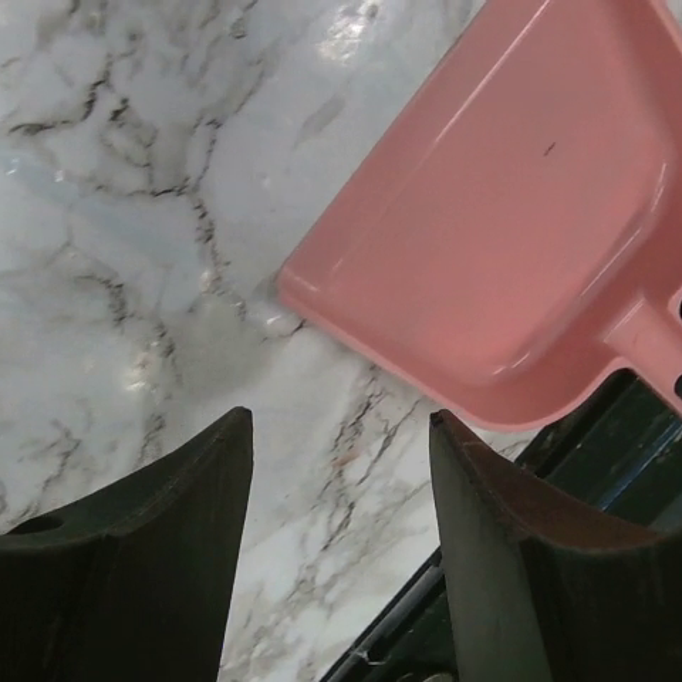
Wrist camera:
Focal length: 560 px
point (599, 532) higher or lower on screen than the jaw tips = lower
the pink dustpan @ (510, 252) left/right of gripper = right
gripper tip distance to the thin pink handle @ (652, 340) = 14.8cm
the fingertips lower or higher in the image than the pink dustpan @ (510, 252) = lower
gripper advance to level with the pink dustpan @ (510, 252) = 8.2cm
